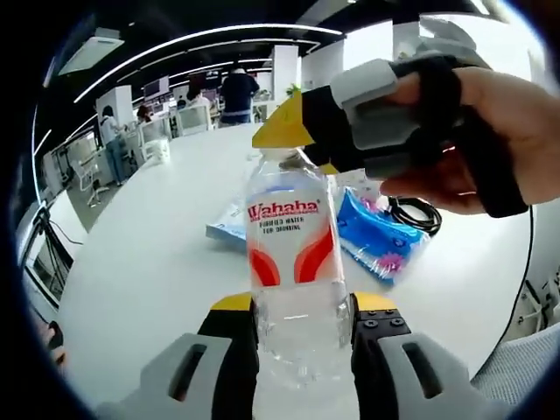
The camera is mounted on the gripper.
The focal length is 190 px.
Along the optical axis, what's the offset from the spot at pixel (369,248) to the spot at pixel (177,193) (centimetres)? Answer in JSON.
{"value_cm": 11.8}
Who's farther from the camera here, the white counter at (157,254) or the spot at pixel (243,133)? Answer in JSON.
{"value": "spot at pixel (243,133)"}
distance camera the spot at pixel (184,195)
Measure in centimetres. Answer in JSON.
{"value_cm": 33.0}
What depth would a depth sensor at the camera report for the spot at pixel (280,80) (centimetres)? Answer in JSON.
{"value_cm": 440.6}
